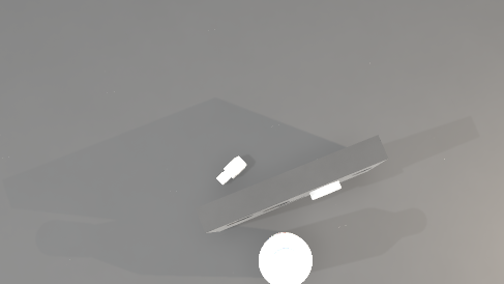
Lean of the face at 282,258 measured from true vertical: 90 degrees
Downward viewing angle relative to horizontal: 79 degrees
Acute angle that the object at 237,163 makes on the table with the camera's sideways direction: 43 degrees
